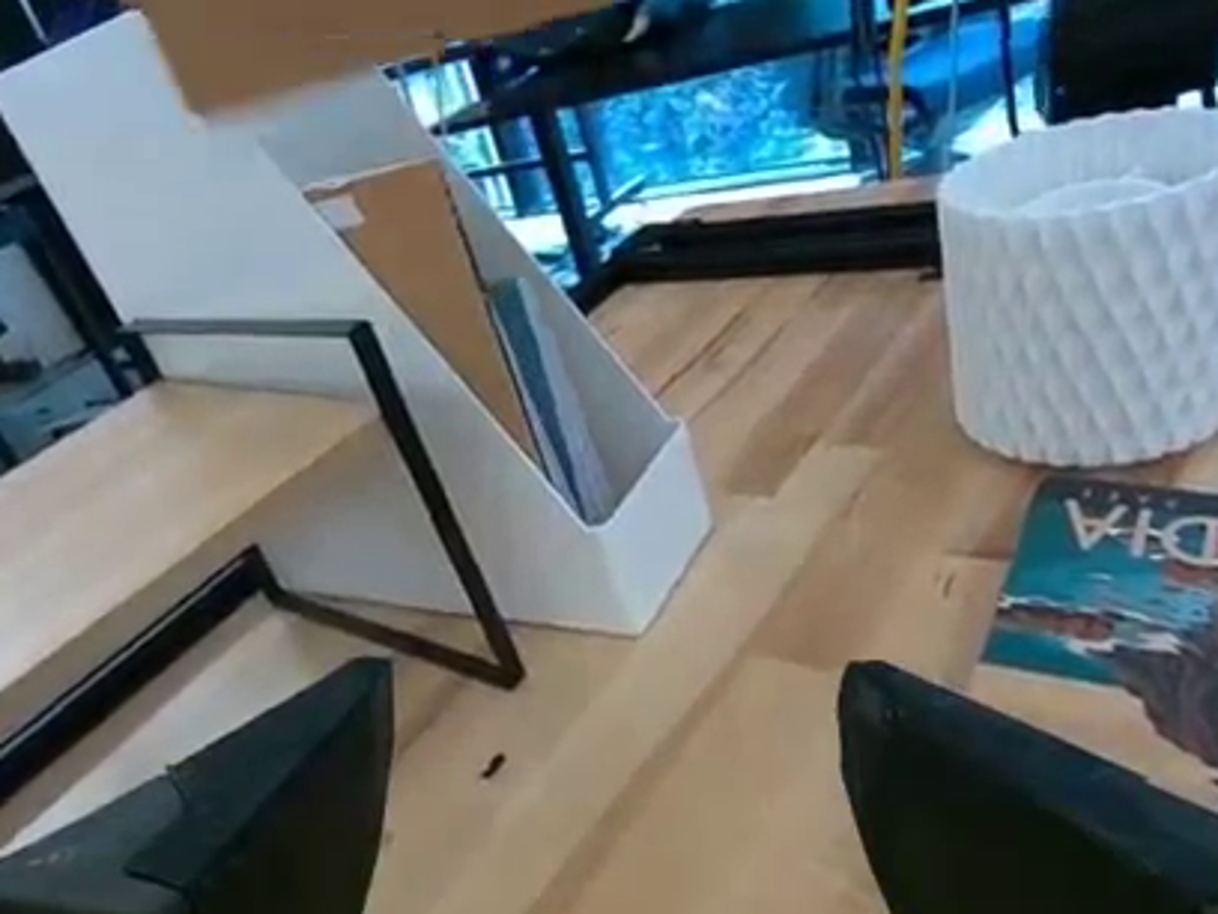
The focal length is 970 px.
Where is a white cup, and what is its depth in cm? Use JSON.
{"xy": [1094, 276], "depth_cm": 39.0}
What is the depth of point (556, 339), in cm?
44.4
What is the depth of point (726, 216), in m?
0.85
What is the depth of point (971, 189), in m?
0.45
